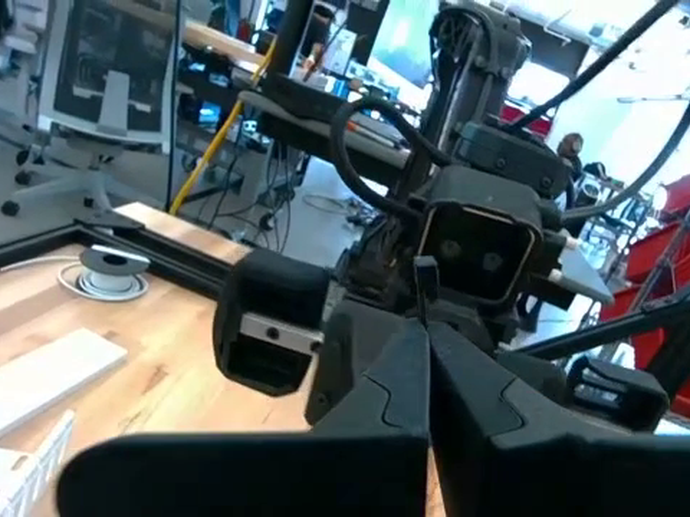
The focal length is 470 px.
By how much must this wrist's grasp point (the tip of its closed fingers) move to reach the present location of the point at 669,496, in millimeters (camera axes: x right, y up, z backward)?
(6, 1, 74)

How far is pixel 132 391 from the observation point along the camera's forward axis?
424 millimetres

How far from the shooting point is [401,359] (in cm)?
8.1

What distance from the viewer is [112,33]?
6.477 feet

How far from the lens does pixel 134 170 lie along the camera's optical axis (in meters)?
2.974

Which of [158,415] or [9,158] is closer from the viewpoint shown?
[158,415]

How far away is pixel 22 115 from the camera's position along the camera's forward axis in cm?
270.6

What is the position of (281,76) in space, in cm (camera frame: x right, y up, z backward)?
(-11.2, 32.3, -84.2)

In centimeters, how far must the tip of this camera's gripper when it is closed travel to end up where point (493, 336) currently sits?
11.1

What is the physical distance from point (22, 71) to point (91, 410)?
8.804 ft

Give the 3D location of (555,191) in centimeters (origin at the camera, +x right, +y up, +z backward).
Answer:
(11.6, 3.7, -24.6)

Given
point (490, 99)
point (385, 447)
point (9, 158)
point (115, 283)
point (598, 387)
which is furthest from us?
point (9, 158)

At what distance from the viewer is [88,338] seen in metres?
0.457

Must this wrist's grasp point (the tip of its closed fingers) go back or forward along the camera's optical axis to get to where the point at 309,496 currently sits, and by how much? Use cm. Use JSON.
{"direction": "back", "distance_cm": 7.2}

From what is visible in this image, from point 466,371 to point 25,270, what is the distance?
22.67 inches

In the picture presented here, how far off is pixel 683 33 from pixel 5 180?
4178 mm

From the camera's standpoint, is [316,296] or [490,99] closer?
[316,296]

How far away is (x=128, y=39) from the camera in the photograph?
6.582ft

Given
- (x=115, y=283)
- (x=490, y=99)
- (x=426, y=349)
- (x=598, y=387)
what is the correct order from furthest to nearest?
(x=115, y=283) > (x=490, y=99) > (x=598, y=387) > (x=426, y=349)

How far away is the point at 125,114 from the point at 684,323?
218.8 cm

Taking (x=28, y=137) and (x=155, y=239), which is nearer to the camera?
(x=155, y=239)

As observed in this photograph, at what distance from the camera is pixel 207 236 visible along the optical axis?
731 millimetres

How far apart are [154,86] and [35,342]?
6.362ft

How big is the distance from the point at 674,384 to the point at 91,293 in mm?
621

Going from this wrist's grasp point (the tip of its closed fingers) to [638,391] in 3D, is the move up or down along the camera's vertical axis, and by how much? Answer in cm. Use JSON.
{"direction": "down", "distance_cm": 3.5}

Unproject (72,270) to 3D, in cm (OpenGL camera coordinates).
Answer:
(-30.5, -1.4, -54.9)

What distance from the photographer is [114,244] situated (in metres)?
0.604
